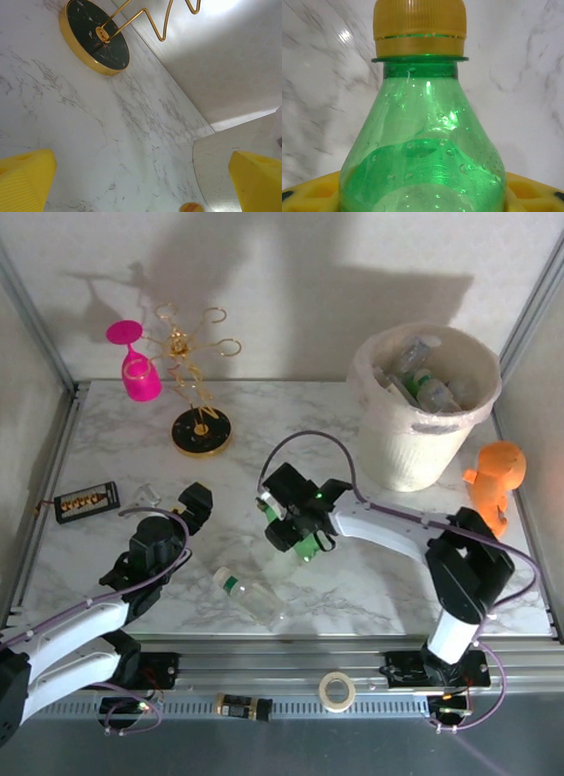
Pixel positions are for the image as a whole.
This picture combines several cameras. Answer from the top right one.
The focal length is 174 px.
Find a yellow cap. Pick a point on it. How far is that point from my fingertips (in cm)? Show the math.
Where the fingertips would meet: at (424, 174), depth ≈ 9.3 cm
Yellow cap: at (419, 26), depth ≈ 6.2 cm
Forward = object depth − fingertip depth = 6.2 − 9.3 = -3.1 cm
Right of the fingertips ≈ -0.2 cm
Down from the fingertips ≈ -6.5 cm
Straight-line distance = √(forward² + right² + down²) = √((-3.1)² + (-0.2)² + (-6.5)²) = 7.2 cm
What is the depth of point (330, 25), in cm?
14.9
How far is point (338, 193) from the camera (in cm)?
6.3
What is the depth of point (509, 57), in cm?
16.0
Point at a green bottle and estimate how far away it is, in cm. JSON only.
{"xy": [423, 150], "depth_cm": 5.8}
